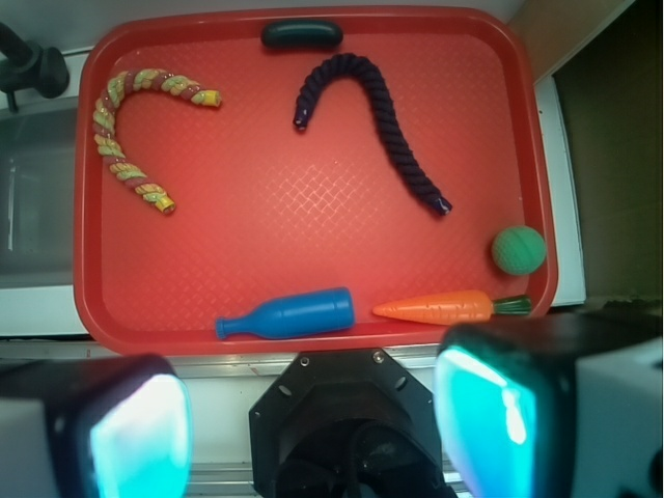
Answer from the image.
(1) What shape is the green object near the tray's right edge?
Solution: Round, like a ball
(2) What is the depth value of the spot at pixel 107,217? Reply in plain English.
Solution: Maybe 29.1 cm.
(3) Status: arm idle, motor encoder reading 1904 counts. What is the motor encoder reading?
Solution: The motor encoder reading is 1904 counts.
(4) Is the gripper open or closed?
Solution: Open
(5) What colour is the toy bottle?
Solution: Blue
(6) Estimate the distance from the camera to the spot at pixel 29,256. Reply in plain English.
Solution: That's 30.3 cm.
